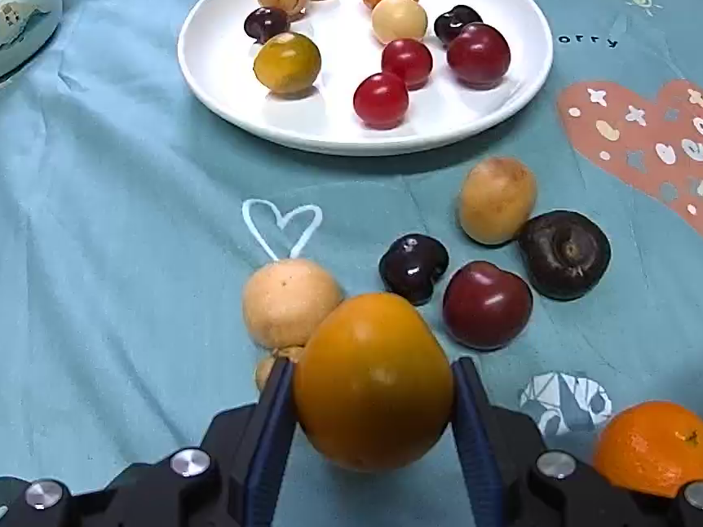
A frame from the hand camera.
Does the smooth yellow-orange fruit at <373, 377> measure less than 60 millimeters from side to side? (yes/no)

yes

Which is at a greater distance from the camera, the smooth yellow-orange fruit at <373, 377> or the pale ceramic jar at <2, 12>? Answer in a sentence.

I think the pale ceramic jar.

